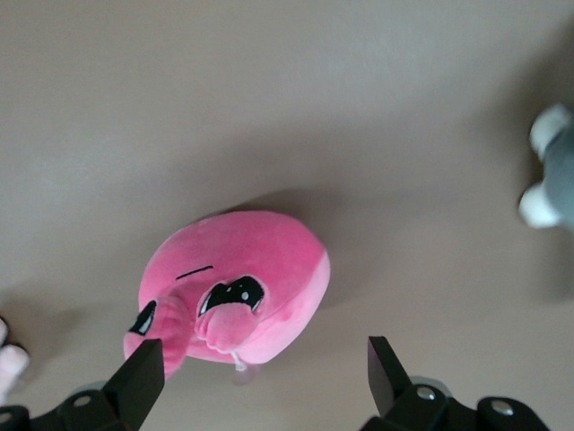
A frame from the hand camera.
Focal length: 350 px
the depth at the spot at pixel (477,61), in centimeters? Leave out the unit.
31.9
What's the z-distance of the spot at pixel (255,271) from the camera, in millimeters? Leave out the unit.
263
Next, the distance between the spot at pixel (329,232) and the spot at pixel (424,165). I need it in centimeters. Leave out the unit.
12.2
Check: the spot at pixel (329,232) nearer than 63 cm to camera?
yes
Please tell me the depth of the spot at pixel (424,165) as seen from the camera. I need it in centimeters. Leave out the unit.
35.5
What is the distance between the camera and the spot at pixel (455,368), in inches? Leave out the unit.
16.9
